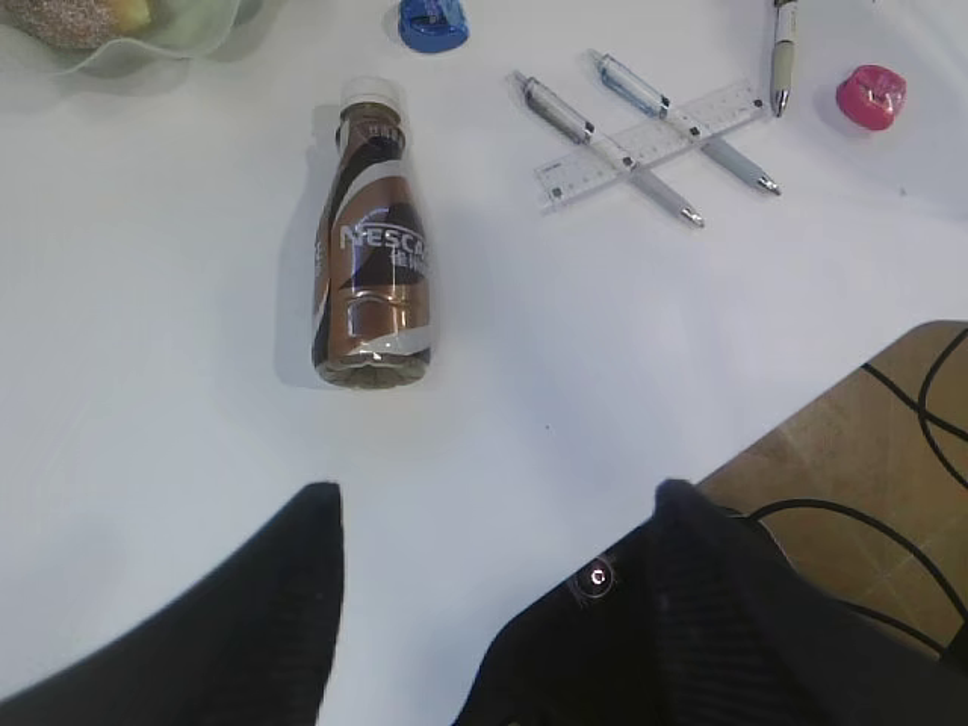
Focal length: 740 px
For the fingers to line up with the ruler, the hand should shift 4.7 centimetres to the right.
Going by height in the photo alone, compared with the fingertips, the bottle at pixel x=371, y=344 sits higher.
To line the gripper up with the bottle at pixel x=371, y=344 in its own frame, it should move 5.7 centimetres to the left and 5.3 centimetres down.
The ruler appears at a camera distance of 43.8 centimetres.
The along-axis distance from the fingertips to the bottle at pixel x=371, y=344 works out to 21.9 centimetres.
